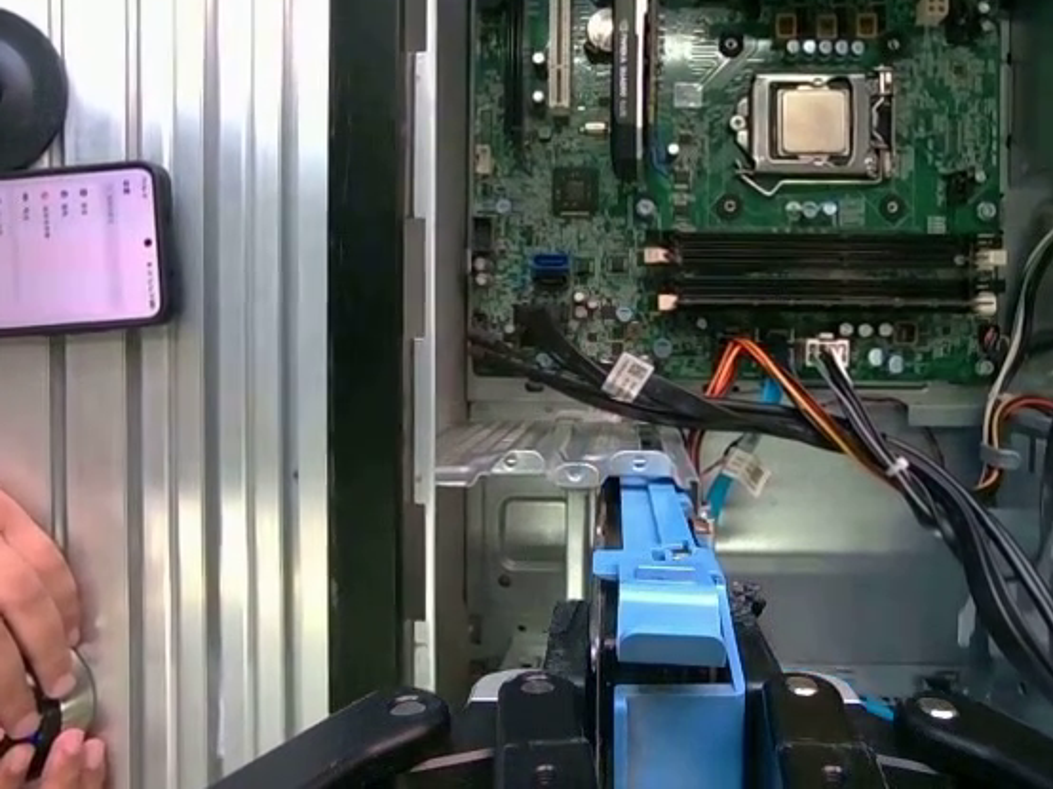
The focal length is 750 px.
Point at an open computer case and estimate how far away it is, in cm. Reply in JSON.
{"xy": [371, 257], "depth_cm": 19.4}
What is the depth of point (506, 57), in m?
0.346
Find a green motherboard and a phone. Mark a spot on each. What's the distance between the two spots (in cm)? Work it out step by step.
Green motherboard: pixel (742, 200), depth: about 34.6 cm
Phone: pixel (76, 248), depth: about 36.0 cm
Gap across the image: about 32.0 cm
Depth gap = 36.0 - 34.6 = 1.4 cm
Distance = sqrt(gap across the image^2 + depth gap^2) = sqrt(32.0^2 + 1.4^2) = 32.0 cm
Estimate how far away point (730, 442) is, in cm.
31.1
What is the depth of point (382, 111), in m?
0.193
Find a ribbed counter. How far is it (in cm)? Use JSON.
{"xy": [230, 449], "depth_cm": 37.2}
